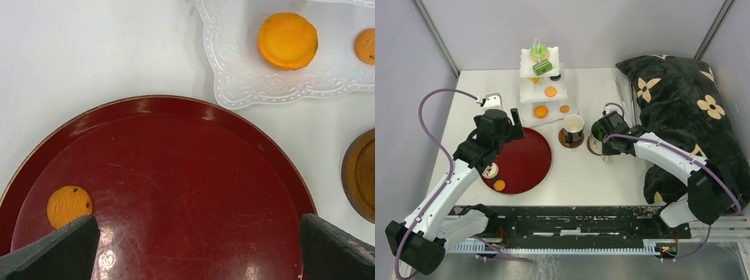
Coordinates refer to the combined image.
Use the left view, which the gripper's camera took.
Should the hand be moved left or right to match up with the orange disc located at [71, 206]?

Left.

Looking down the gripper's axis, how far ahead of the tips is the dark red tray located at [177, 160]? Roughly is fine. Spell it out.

Sixteen centimetres.

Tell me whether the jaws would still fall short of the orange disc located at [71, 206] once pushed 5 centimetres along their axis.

Yes.

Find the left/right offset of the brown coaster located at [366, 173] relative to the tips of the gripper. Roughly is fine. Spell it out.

Seventeen centimetres right.

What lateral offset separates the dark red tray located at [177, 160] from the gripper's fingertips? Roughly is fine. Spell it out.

Two centimetres left.

